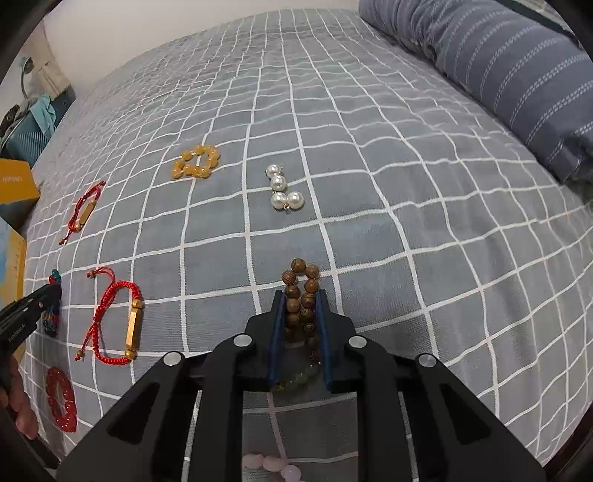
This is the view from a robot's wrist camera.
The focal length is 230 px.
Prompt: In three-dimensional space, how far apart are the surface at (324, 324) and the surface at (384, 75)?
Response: 39.3 cm

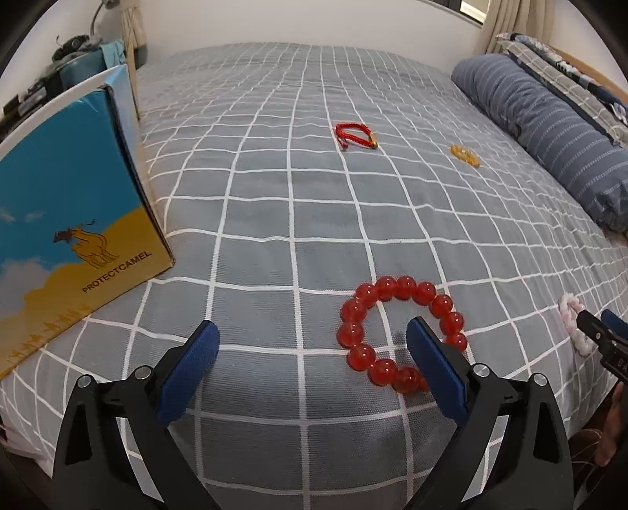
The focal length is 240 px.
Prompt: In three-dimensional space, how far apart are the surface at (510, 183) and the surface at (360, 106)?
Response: 28.3 cm

